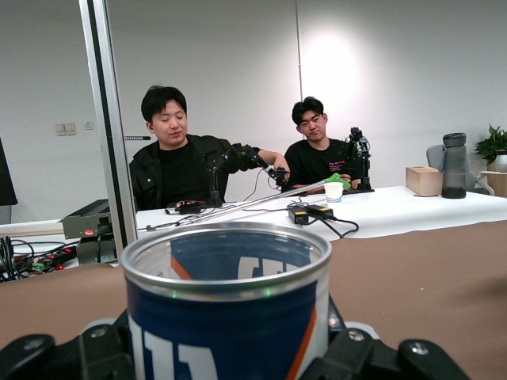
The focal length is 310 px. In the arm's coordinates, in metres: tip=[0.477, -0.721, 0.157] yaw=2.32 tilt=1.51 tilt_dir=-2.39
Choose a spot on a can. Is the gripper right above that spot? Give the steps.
Can: pixel (227, 297)
Going straight down, the gripper lands at: (236, 309)
Offset right in the picture ≈ 0.004 m
Offset up in the picture ≈ -0.064 m (as if seen from straight overhead; perspective puts the point's pixel above the landing spot)
Picture right, in the arm's axes = (cos(yaw), sin(yaw)) = (cos(2.32), sin(2.32)) = (-0.681, 0.732)
Picture up, in the arm's axes = (-sin(yaw), cos(yaw)) = (-0.732, -0.681)
Move = offset right · picture right + offset up · picture up = 0.004 · (-0.681, 0.732) + (-0.064) · (-0.732, -0.681) = (0.044, 0.047) m
Goal = tip + move = (0.477, -0.721) + (0.044, 0.047) = (0.521, -0.674) m
Length of the move = √(0.044² + 0.047²) = 0.064 m
Lined up (within 0.02 m)? 0.064 ≥ 0.02, so no
